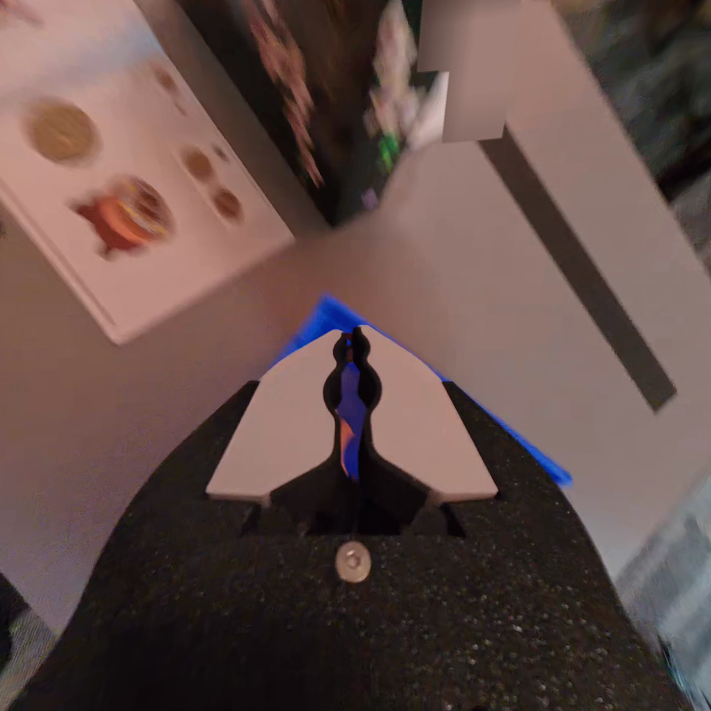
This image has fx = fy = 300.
From where the picture was taken, the booklet at (x=127, y=184) is about 0.253 m away.
The picture puts the box at (x=300, y=96) at a depth of 0.196 m.
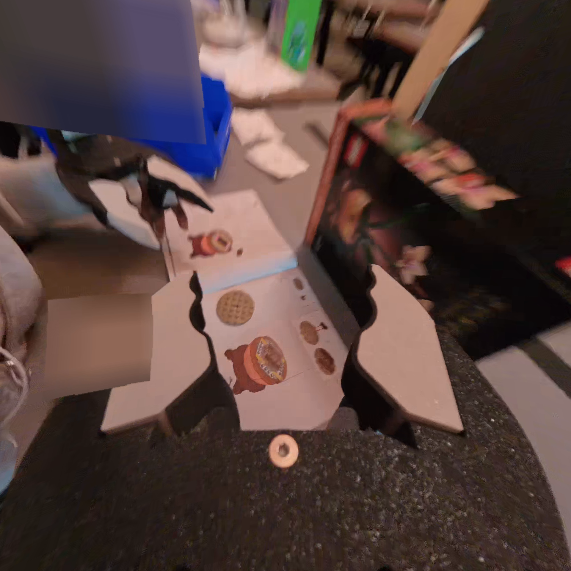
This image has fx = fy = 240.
From where the picture was taken, the plate at (x=235, y=307) is about 0.316 m away.
The picture puts the spot at (x=285, y=267) at a depth of 0.362 m.
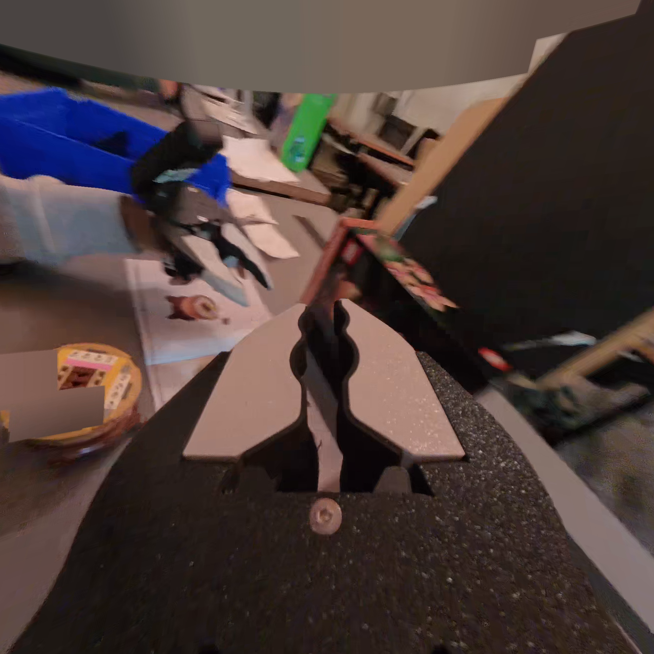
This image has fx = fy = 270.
From where the picture was taken, the large dark panel at (x=530, y=177) is about 0.321 m away.
The picture puts the spot at (x=617, y=233) at a depth of 0.271 m.
